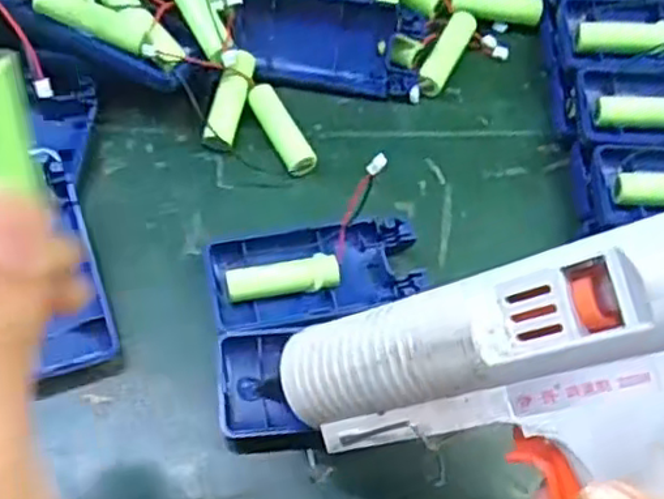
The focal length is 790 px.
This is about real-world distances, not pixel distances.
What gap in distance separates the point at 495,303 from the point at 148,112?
22.7cm

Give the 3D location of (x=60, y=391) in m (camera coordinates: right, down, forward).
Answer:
(-0.113, 0.059, 0.326)

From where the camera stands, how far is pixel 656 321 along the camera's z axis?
0.211 metres

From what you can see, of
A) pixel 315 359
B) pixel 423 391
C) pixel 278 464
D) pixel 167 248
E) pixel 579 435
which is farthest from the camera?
pixel 167 248

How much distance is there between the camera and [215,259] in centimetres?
34.7

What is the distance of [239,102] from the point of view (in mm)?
393

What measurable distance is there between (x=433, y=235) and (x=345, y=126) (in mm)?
74

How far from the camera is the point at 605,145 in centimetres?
37.5

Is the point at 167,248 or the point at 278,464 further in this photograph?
the point at 167,248

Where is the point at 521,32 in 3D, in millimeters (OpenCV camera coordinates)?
(103, -118, 443)

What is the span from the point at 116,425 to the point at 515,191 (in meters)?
0.220

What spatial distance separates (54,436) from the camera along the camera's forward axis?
1.021ft

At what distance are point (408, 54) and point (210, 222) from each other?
0.137 metres

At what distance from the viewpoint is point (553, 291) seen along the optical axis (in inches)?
9.26

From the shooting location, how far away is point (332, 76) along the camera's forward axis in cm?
41.0

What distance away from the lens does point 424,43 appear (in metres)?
0.418

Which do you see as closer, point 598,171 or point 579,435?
point 579,435

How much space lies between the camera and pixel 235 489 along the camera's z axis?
31.5 cm

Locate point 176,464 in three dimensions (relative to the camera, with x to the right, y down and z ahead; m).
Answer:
(-0.063, 0.087, 0.317)

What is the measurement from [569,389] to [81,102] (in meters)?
0.263

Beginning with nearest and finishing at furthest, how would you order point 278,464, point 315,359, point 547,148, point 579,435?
1. point 579,435
2. point 315,359
3. point 278,464
4. point 547,148

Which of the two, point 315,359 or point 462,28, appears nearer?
point 315,359
